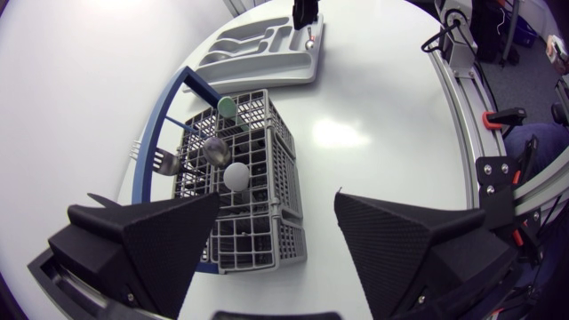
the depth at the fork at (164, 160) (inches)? Approximately 7.3 inches
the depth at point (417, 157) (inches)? Approximately 9.9 inches
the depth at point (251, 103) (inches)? Approximately 10.2 inches
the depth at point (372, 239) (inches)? Approximately 2.5 inches
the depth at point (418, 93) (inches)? Approximately 11.6 inches
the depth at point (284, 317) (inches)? Approximately 8.4 inches
